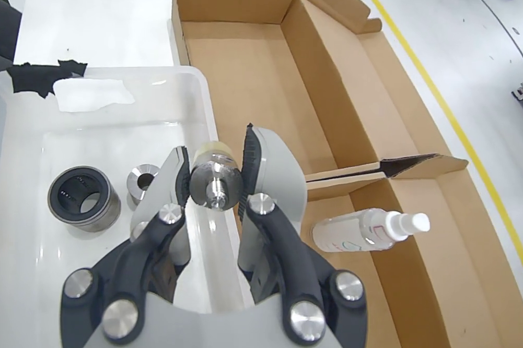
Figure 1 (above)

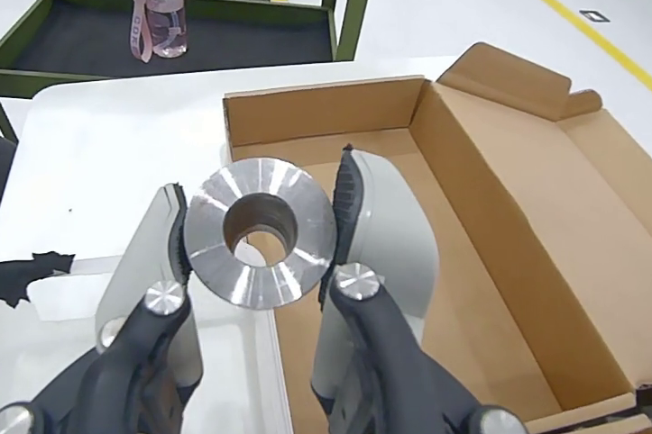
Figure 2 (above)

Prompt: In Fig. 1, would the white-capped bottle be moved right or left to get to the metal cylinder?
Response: left

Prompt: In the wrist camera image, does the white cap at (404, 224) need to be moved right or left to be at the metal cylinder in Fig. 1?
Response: left

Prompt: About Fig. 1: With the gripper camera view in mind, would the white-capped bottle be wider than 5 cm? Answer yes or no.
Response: no

